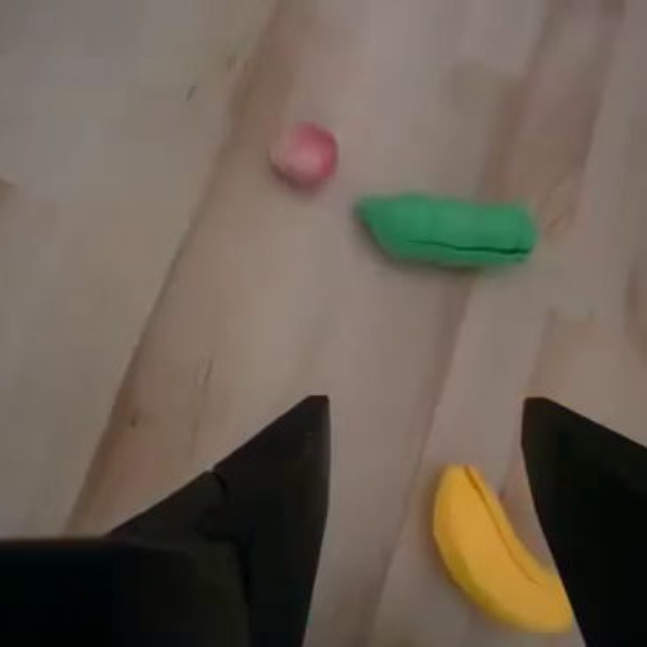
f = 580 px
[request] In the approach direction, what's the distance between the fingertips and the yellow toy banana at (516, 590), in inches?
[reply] 4.1 in
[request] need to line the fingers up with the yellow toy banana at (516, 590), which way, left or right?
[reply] right
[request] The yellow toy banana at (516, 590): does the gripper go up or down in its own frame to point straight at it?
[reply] down
